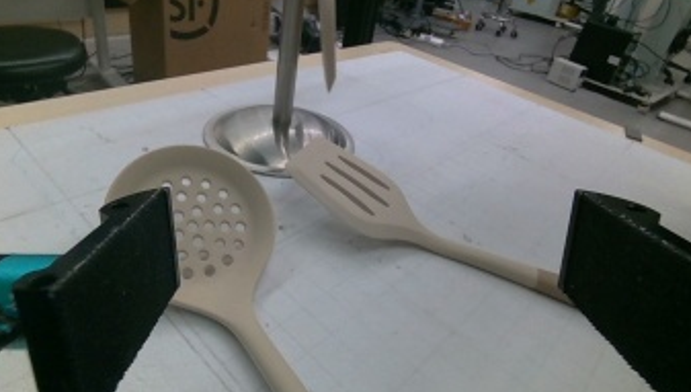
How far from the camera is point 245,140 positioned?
1.377ft

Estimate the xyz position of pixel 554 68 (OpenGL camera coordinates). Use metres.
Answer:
(1.372, 0.839, -2.968)

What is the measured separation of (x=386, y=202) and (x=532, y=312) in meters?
0.123

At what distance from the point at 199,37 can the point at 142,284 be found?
1.855 m

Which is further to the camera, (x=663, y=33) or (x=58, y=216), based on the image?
(x=663, y=33)

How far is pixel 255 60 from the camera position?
1.979 m

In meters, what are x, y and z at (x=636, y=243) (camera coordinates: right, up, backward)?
(0.049, -0.008, -0.077)

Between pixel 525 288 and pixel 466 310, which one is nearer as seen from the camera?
pixel 466 310

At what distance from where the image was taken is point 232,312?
24.5 centimetres

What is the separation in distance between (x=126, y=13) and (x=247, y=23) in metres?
0.970

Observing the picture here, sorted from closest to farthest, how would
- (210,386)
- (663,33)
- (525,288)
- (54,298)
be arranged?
1. (54,298)
2. (210,386)
3. (525,288)
4. (663,33)

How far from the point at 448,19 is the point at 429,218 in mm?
3652

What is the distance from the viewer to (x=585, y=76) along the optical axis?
297.7 centimetres

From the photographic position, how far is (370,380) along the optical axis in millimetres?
238

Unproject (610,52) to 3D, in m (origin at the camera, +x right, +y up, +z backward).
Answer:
(1.665, 0.908, -2.853)

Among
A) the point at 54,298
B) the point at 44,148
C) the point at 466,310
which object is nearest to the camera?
the point at 54,298

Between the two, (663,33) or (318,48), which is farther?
(663,33)

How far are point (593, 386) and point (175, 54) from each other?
1.766 metres

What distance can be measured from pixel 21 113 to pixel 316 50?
224.7 centimetres

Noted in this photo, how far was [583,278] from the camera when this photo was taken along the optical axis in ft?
0.298

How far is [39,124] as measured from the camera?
15.39 inches

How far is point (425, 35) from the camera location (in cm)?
351.0

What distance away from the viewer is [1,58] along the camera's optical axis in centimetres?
96.2
